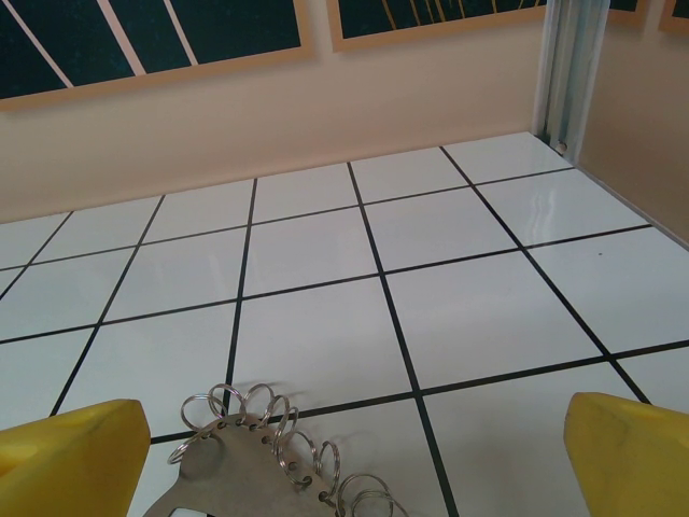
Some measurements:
If I'm looking through this camera, how far away is the spot at pixel (236, 126)? (Unit: centimeters)
46.0 cm

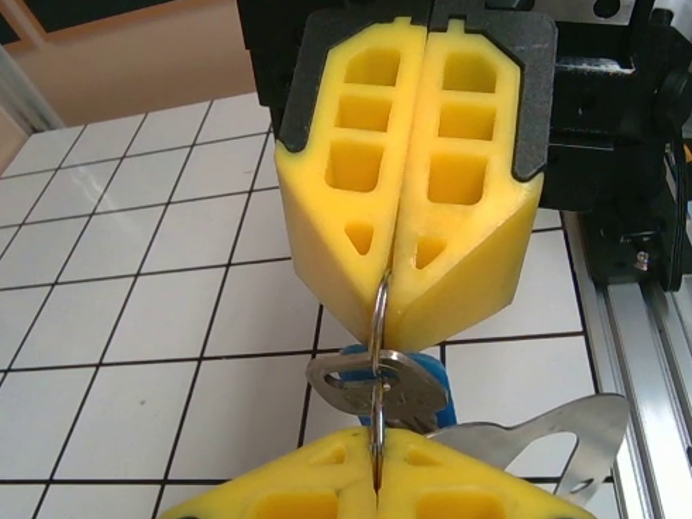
If I'm looking through this camera, how far away is the key at (395, 387)? (Unit: centimeters)
10.2 cm

